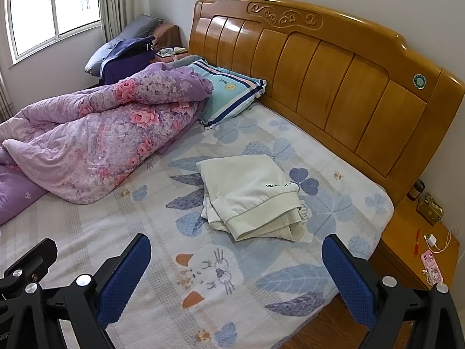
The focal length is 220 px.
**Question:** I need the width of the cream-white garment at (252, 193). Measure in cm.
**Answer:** roughly 30.7 cm

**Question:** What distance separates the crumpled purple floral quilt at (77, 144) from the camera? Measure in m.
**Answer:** roughly 0.711 m

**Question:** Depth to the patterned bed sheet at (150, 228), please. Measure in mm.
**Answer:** roughly 638 mm

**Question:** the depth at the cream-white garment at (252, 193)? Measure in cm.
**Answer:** roughly 67.5 cm

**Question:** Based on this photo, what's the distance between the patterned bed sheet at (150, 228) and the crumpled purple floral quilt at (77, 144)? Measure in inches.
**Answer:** roughly 19.3 in

